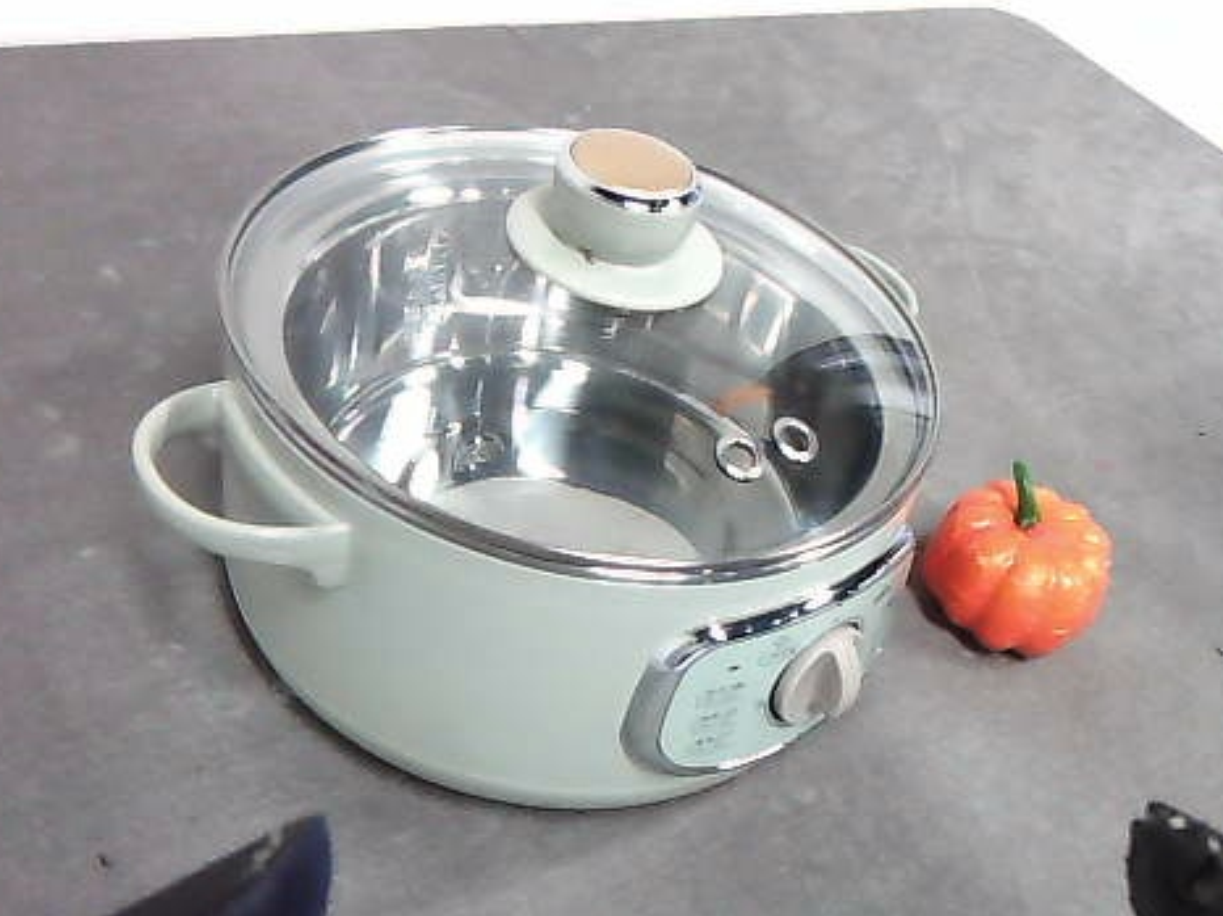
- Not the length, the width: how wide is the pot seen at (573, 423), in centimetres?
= 23.1
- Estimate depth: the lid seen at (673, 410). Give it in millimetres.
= 509
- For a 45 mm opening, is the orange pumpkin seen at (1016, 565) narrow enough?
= no
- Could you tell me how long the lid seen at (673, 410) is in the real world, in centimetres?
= 24.3
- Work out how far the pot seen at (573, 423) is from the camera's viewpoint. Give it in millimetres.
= 510
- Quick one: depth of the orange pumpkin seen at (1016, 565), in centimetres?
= 51.6
